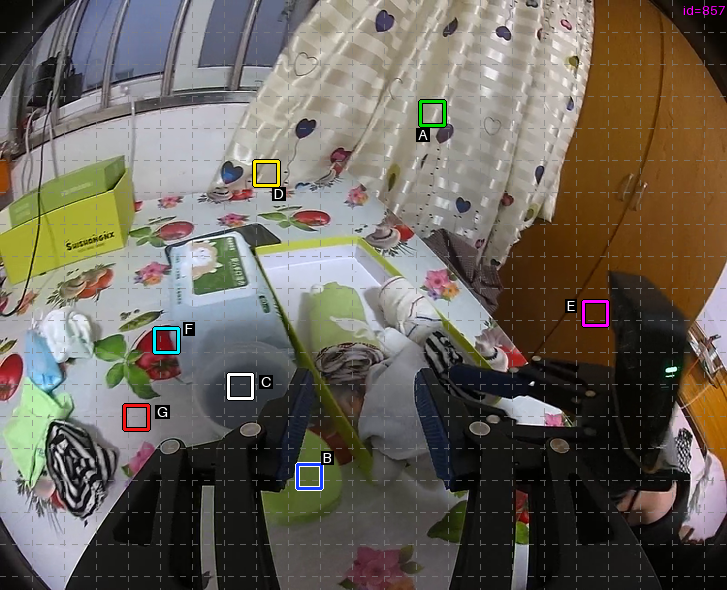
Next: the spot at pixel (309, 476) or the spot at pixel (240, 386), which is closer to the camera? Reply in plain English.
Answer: Comparing how far the spot at pixel (309, 476) and the spot at pixel (240, 386) are from the camera, the nearer is the spot at pixel (309, 476).
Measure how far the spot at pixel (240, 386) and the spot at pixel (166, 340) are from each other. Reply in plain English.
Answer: The straight-line distance between the spot at pixel (240, 386) and the spot at pixel (166, 340) is 129 mm.
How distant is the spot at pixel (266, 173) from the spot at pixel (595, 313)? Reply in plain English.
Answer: In the real scene, the spot at pixel (595, 313) and the spot at pixel (266, 173) are separated by 1027 mm, point to point.
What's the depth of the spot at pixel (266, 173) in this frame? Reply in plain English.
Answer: The spot at pixel (266, 173) lies at roughly 507 mm from the camera.
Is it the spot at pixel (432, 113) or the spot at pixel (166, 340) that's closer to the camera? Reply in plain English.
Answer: Of the spot at pixel (432, 113) and the spot at pixel (166, 340), nearest the camera position is the spot at pixel (166, 340).
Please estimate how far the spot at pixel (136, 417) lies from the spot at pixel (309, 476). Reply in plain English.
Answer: Straight-line distance, the spot at pixel (136, 417) to the spot at pixel (309, 476): 161 mm.
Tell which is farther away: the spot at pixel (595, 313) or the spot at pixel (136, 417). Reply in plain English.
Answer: Between the spot at pixel (136, 417) and the spot at pixel (595, 313), the one that lies farther from the camera is the spot at pixel (595, 313).
